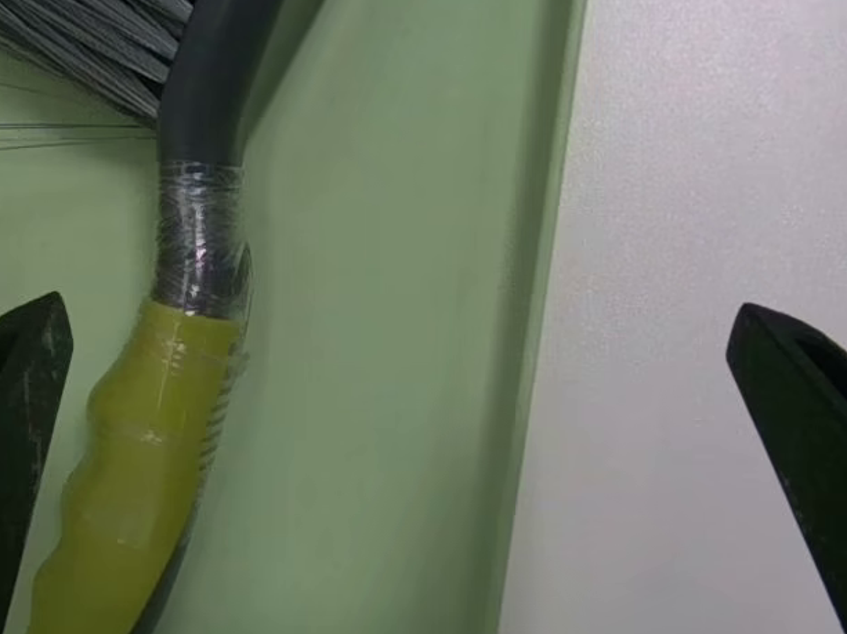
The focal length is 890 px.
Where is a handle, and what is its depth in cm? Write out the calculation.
Position in the image: (156, 399)
Opposite edges: (63, 528), (172, 562)
Size in the image = sqrt((172 - 63)**2 + (562 - 528)**2) = 114 px
True size ~ 2.4 cm
Depth = focal length * true size / size in the image = 890 * 2.4 / 114 = 18.7 cm
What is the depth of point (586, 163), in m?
0.203
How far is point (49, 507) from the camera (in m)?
0.217
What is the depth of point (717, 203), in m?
0.201
